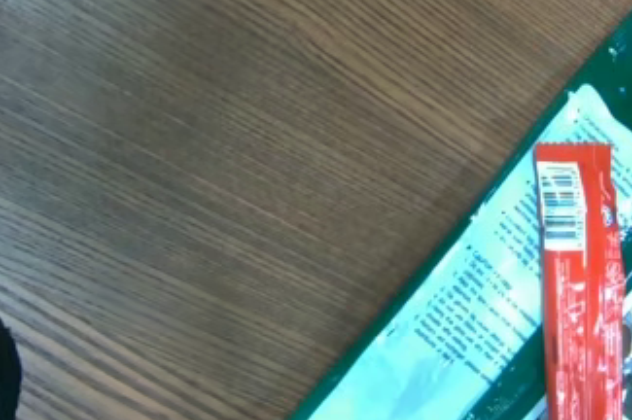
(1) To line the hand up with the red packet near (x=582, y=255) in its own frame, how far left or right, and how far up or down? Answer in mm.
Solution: Right by 85 mm and down by 70 mm
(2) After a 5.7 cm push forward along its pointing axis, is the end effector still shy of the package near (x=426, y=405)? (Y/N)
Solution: Y
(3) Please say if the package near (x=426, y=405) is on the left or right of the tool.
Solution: Right
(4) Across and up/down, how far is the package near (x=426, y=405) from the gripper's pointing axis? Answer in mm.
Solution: Right by 29 mm and down by 121 mm
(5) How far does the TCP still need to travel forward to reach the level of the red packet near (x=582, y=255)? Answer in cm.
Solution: Around 11.4 cm
